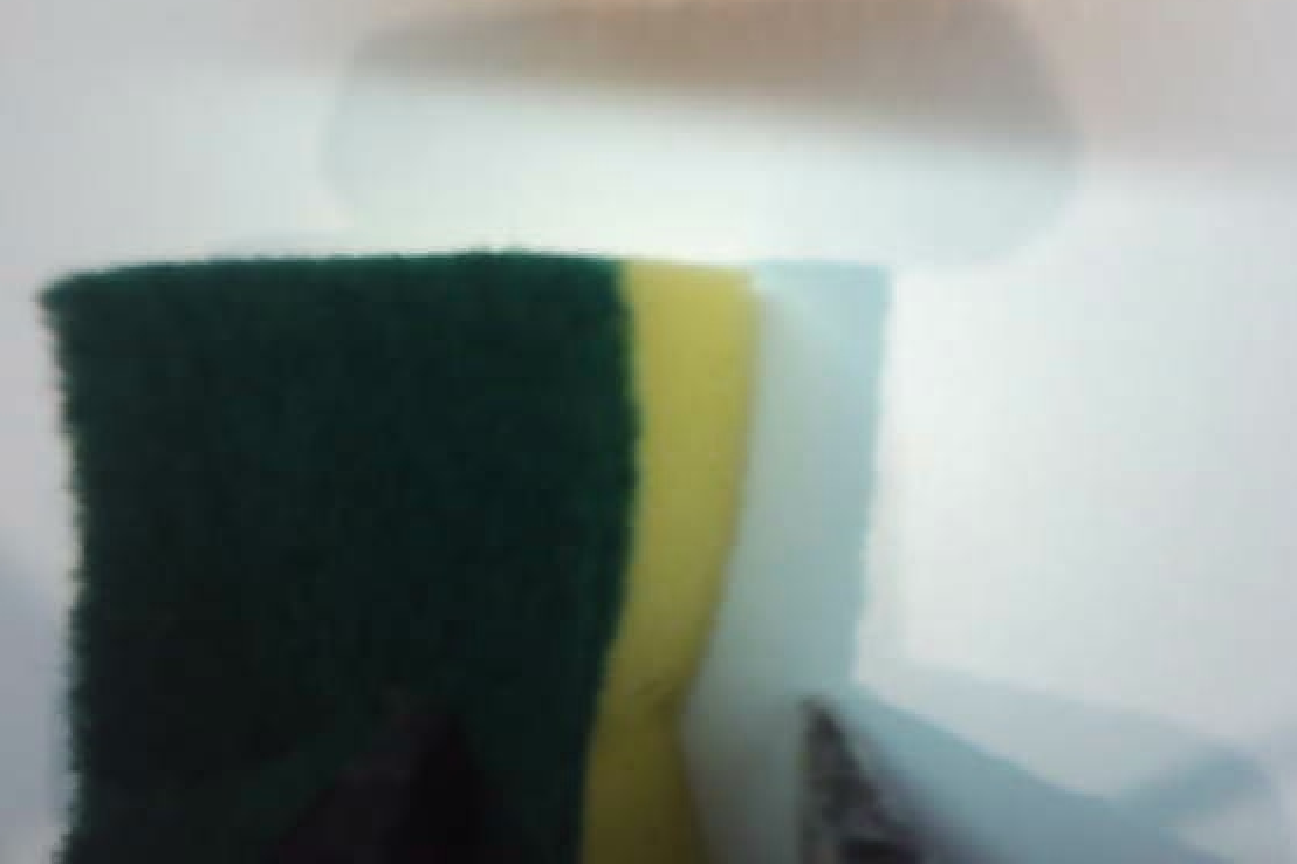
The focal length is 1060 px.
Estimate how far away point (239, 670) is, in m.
0.103
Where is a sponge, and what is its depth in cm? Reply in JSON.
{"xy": [361, 539], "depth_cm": 9.6}
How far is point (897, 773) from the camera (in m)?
0.100
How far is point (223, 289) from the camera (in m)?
0.103
